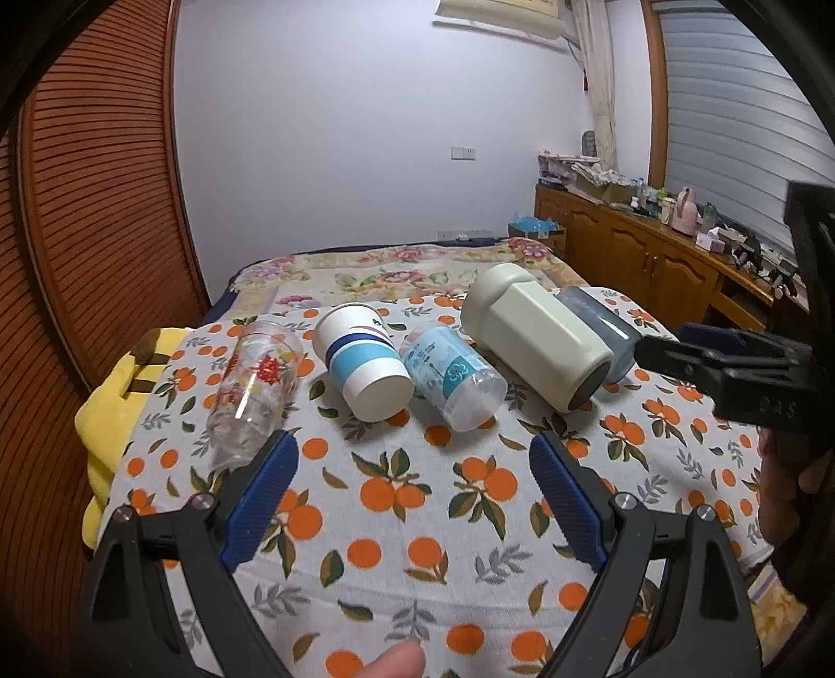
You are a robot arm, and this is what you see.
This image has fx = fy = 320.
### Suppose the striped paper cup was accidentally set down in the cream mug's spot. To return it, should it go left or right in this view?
left

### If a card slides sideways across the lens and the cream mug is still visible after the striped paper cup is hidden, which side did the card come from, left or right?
left

